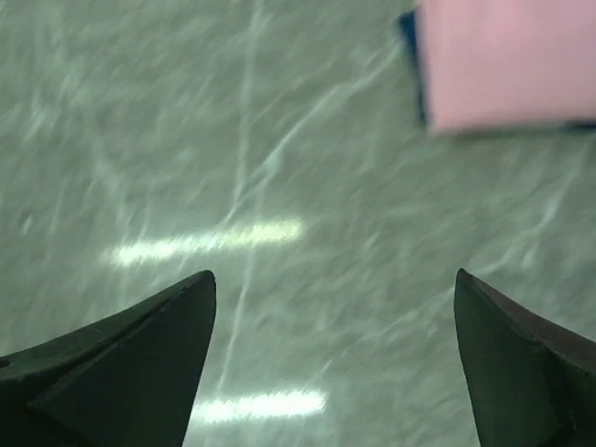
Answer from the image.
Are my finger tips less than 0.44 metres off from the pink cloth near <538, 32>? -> Yes
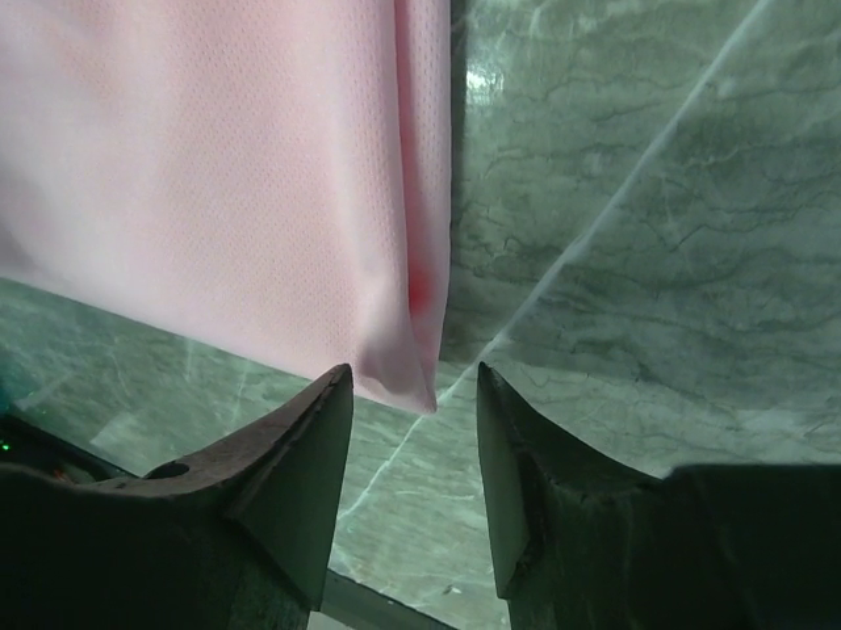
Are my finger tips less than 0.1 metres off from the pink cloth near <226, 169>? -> Yes
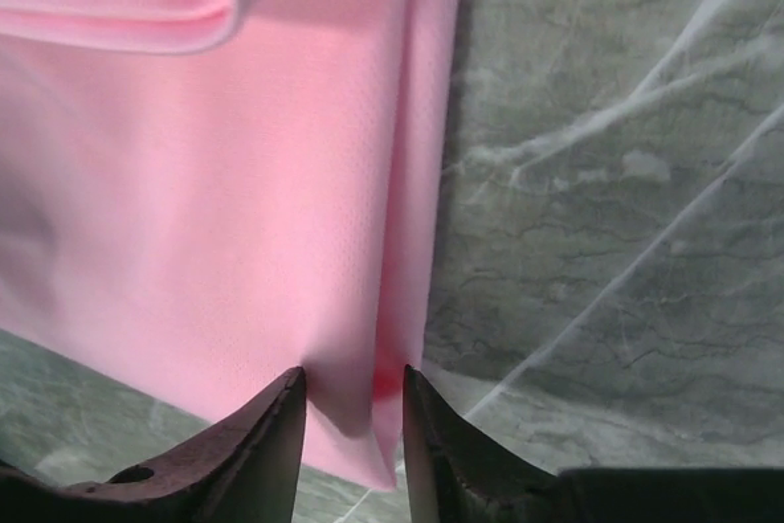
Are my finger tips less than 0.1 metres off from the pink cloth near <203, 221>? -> Yes
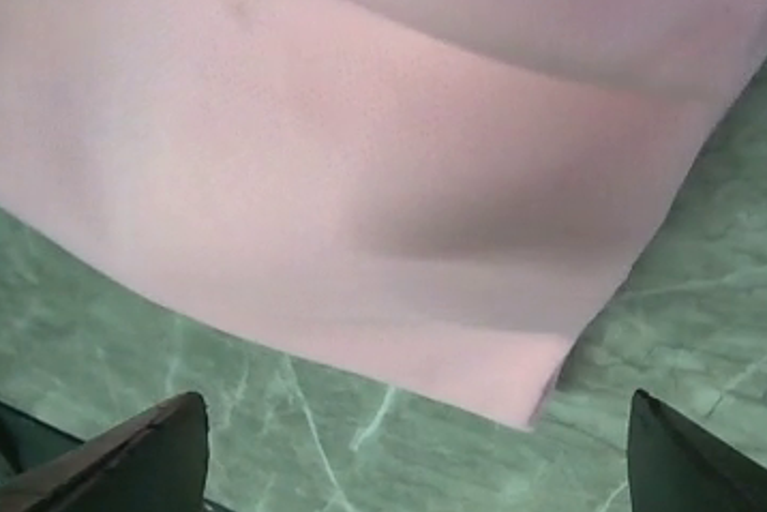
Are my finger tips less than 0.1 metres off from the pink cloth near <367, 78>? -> Yes
